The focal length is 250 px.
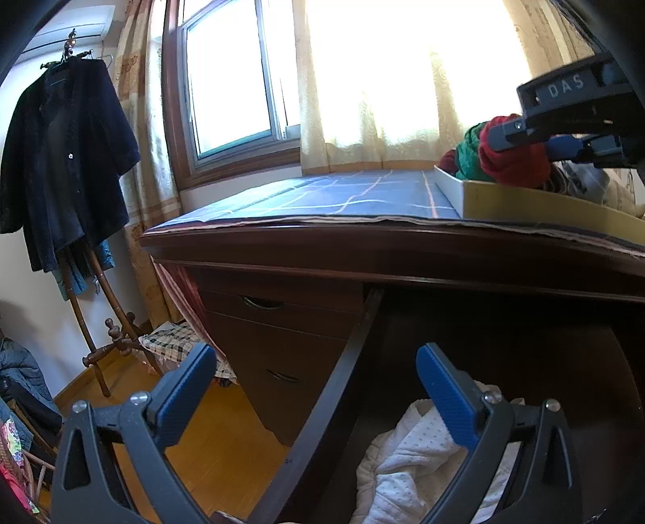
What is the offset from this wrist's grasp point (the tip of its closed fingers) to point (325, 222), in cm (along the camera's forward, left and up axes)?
(7.5, -0.9, 8.0)

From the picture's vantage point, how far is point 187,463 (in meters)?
0.592

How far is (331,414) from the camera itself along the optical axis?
0.122 meters

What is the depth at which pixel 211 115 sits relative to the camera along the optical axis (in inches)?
37.63

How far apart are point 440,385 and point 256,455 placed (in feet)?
2.693

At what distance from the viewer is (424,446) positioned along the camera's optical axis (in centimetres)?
11.0

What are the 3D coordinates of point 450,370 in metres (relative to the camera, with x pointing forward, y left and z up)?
(0.086, -0.056, -0.039)

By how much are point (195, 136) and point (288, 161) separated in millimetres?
646

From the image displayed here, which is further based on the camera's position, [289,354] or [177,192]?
[177,192]

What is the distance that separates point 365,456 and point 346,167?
0.761m

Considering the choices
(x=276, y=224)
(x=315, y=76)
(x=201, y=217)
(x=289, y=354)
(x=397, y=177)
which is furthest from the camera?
(x=315, y=76)

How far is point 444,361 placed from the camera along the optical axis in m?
0.093

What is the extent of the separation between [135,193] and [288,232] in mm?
1256

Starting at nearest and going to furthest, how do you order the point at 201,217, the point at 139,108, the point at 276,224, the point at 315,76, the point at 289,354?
1. the point at 276,224
2. the point at 201,217
3. the point at 289,354
4. the point at 315,76
5. the point at 139,108

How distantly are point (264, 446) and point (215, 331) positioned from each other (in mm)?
515

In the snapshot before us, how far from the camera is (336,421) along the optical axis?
13.0 cm

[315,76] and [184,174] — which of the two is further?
[184,174]

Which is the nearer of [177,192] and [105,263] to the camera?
[105,263]

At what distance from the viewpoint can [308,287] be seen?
0.971 feet

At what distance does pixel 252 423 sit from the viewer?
76.8cm

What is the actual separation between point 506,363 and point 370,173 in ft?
1.717

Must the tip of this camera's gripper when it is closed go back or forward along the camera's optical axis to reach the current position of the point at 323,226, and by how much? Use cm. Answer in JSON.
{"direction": "forward", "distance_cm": 7.3}

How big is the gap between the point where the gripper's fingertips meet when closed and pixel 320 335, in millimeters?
204

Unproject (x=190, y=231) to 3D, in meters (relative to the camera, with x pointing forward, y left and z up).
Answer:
(0.282, 0.158, 0.057)

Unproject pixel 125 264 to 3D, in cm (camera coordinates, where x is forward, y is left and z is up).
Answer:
(113.3, 111.2, 7.0)

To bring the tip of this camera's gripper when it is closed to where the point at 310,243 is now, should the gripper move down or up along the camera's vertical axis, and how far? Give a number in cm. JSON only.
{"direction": "up", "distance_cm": 6.3}

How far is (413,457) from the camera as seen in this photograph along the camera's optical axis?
0.107 metres
